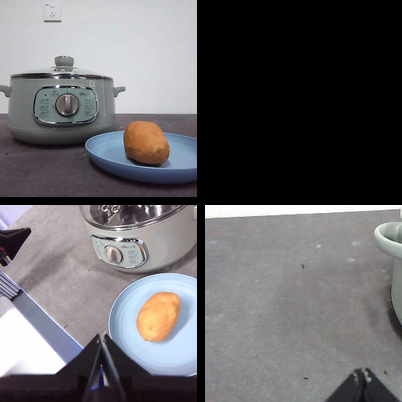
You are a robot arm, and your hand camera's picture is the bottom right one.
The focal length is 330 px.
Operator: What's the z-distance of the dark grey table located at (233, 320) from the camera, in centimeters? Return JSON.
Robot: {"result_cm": 39.7}
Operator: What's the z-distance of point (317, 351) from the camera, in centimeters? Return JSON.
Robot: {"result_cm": 33.3}
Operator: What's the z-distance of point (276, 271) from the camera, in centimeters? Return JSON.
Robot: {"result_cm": 50.8}
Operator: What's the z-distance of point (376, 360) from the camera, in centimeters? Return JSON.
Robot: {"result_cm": 31.1}
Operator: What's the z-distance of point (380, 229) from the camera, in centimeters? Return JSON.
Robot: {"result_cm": 26.8}
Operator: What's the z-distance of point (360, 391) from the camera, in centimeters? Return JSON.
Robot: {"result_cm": 10.8}
